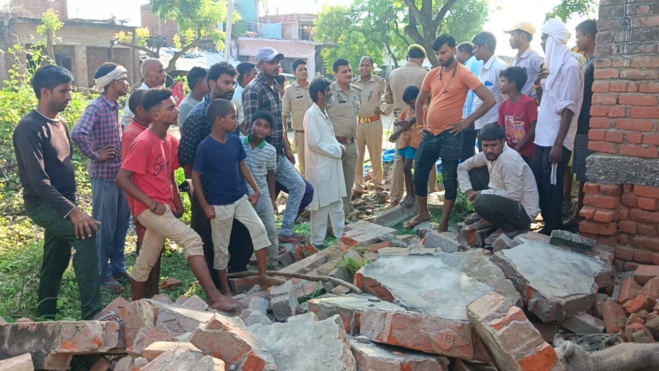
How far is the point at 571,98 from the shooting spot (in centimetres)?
539

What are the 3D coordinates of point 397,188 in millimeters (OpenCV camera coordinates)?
(950, 40, 8125)

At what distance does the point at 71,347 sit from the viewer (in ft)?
11.1

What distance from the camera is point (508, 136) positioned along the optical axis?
6188 millimetres

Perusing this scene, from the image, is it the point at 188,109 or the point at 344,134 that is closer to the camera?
the point at 188,109

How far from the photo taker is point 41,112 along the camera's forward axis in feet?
13.7

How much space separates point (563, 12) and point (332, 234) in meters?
10.8

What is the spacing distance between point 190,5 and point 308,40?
50.5ft

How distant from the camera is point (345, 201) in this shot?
7574mm

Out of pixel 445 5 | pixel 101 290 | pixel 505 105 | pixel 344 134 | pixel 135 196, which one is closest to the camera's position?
pixel 135 196

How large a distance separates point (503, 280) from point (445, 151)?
2.41 metres

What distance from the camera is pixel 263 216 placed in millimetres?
5562

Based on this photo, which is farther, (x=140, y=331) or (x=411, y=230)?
(x=411, y=230)

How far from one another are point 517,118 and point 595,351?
2994 millimetres

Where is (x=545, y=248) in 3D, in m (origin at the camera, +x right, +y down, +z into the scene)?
(1.75, 0.50, 4.67)

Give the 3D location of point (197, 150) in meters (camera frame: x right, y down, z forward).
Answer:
(-1.07, -0.28, 4.70)

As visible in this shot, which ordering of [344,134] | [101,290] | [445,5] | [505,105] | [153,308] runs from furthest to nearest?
[445,5] → [344,134] → [505,105] → [101,290] → [153,308]

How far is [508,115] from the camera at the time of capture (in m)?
6.15

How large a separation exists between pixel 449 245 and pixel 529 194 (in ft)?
3.60

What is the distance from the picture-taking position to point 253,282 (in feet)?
16.9

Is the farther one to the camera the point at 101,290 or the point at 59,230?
the point at 101,290

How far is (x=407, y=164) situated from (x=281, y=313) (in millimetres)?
3976

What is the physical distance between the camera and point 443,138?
634cm
